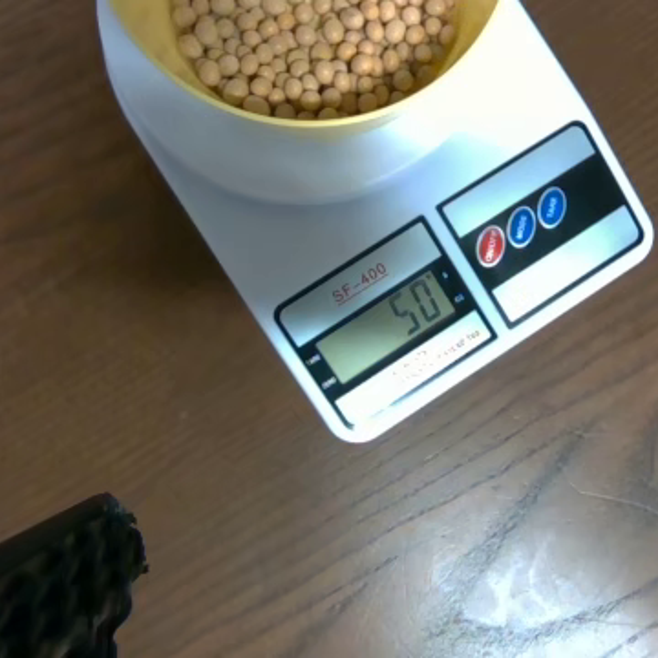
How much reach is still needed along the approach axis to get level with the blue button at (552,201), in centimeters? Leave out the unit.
15.7
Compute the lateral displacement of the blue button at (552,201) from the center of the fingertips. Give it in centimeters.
5.4 right
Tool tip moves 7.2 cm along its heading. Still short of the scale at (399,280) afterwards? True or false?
True
